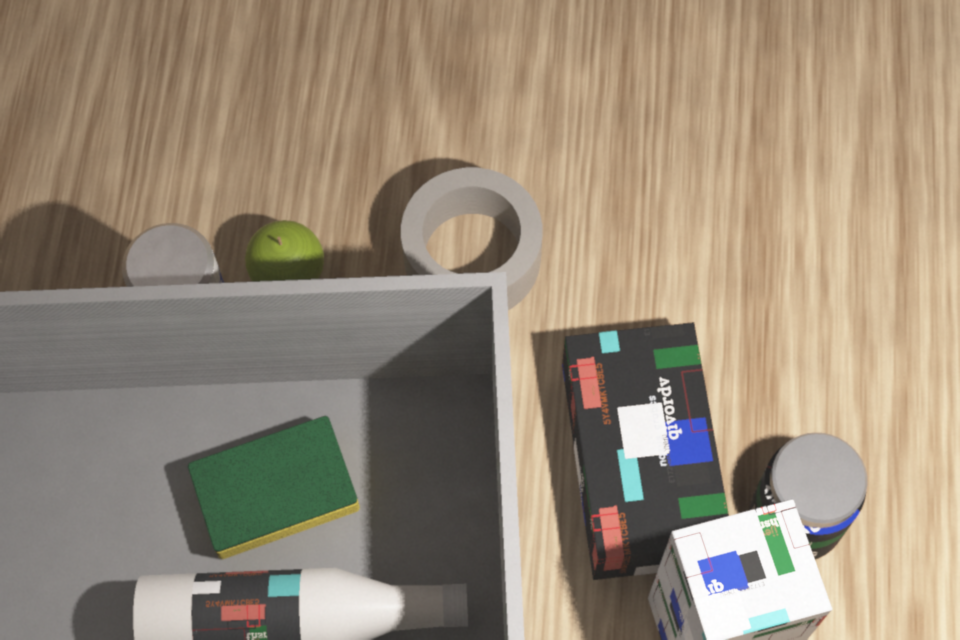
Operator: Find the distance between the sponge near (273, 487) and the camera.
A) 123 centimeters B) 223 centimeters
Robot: A
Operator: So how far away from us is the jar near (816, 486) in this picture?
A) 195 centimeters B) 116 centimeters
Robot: B
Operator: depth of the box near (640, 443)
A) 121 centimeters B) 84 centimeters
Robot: A
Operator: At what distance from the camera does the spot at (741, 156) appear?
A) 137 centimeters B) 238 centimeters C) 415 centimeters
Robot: A
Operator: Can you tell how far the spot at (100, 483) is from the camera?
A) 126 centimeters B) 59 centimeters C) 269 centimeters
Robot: A
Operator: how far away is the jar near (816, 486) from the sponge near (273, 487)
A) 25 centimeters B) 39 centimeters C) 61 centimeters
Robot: B
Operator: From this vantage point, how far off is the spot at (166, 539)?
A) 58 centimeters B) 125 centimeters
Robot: B
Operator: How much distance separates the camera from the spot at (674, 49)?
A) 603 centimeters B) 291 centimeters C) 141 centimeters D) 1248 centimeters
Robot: C
